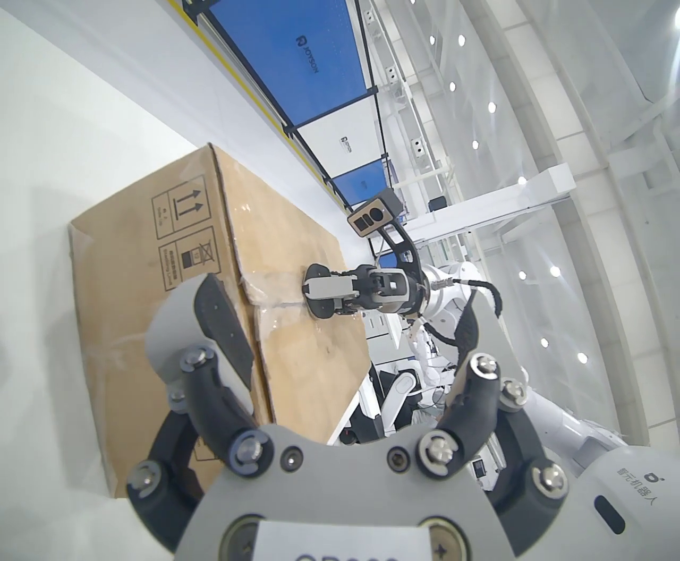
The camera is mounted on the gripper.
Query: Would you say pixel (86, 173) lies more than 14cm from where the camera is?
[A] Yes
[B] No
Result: [A] Yes
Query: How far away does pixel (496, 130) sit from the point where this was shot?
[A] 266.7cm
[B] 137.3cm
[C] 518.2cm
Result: [C] 518.2cm
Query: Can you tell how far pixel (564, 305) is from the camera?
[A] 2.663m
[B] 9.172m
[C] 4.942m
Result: [C] 4.942m
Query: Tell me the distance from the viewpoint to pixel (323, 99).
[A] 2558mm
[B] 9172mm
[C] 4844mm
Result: [A] 2558mm
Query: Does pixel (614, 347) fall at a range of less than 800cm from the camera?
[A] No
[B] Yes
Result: [B] Yes
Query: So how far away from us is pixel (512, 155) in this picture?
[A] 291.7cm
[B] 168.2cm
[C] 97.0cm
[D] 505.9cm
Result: [D] 505.9cm
